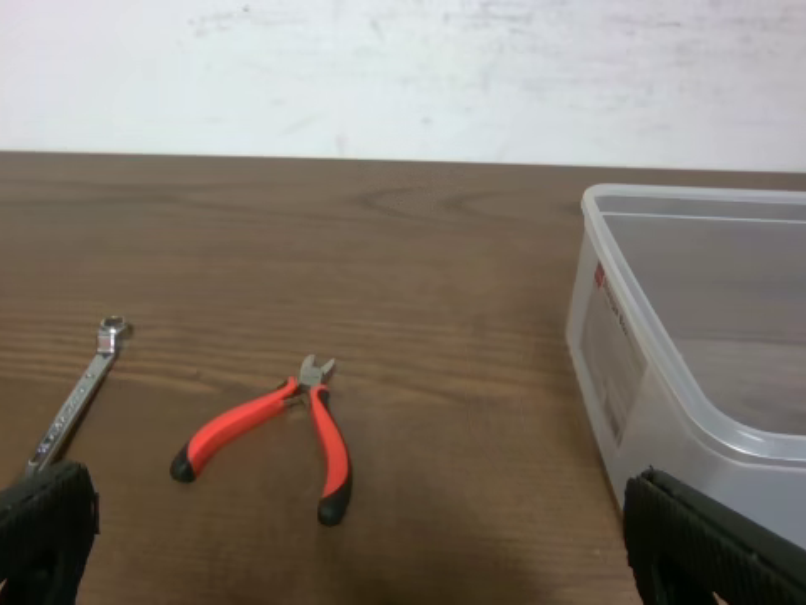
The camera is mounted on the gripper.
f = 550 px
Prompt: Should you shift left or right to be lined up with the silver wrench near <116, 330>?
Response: Aligning the TCP with the silver wrench near <116, 330> requires a shift to the left.

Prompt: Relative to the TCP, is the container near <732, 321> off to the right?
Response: Yes.

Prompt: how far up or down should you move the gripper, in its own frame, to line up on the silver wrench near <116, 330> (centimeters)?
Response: The TCP, moving up or down in the gripper's own frame to center on the silver wrench near <116, 330>, needs to go 9.5 centimeters down.

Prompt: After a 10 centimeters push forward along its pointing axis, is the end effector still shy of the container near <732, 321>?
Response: Yes.

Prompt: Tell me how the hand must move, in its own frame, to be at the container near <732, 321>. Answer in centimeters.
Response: The hand-frame displacement from the fingertips to the container near <732, 321> is 23.6 centimeters right, 9.0 centimeters down and 23.4 centimeters forward.

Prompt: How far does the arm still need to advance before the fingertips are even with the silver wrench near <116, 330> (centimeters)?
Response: Counting only the direction the gripper points, the silver wrench near <116, 330> is ahead of the jaw tips by 23.1 centimeters.

